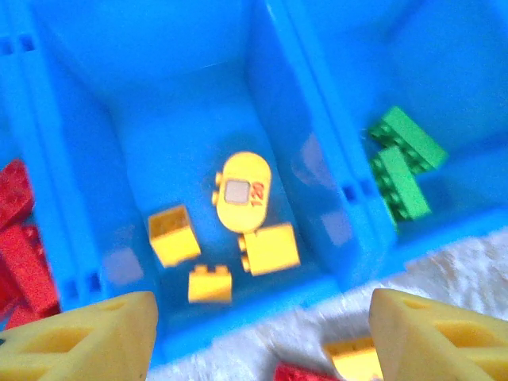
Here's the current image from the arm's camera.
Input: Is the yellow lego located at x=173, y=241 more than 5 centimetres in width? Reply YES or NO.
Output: NO.
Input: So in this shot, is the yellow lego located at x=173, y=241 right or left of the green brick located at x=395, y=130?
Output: Left.
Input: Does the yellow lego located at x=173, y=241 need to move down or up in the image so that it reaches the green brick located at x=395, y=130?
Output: Up.
